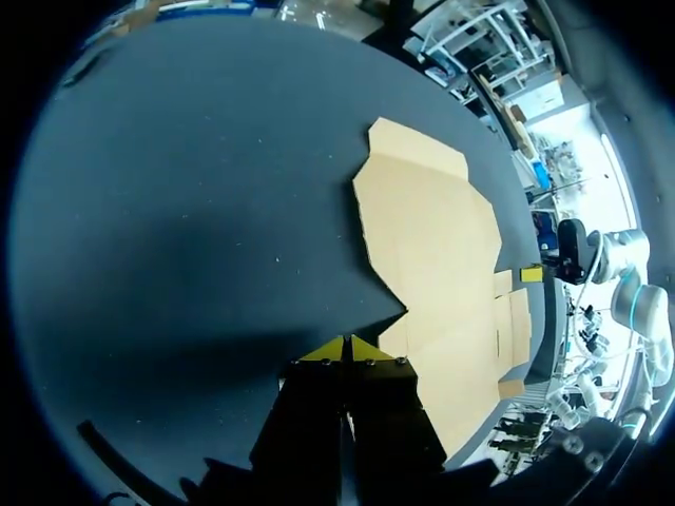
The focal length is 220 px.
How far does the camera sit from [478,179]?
310 mm

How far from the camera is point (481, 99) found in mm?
980

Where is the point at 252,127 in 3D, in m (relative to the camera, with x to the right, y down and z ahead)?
(-0.069, -0.098, 0.131)

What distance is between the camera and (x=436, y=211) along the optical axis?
218 millimetres

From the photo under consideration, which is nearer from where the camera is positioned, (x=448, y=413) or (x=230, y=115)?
(x=230, y=115)

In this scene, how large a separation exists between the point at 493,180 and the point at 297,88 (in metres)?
0.400

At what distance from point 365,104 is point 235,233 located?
193 mm

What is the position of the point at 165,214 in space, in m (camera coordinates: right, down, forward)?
(-0.106, -0.027, 0.095)

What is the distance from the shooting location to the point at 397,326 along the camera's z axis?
6.33 inches

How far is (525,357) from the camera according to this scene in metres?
0.266

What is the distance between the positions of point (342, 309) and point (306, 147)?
122 mm

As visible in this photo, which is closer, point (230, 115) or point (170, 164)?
point (170, 164)

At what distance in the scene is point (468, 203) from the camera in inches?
10.49

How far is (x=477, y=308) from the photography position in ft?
0.773

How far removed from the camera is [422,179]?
0.217 metres

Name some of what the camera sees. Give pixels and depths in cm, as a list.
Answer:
- cardboard (438, 265): 20.4 cm

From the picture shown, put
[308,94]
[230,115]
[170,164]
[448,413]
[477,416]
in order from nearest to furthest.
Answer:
[170,164] < [230,115] < [308,94] < [448,413] < [477,416]

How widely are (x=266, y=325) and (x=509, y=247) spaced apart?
0.427 metres
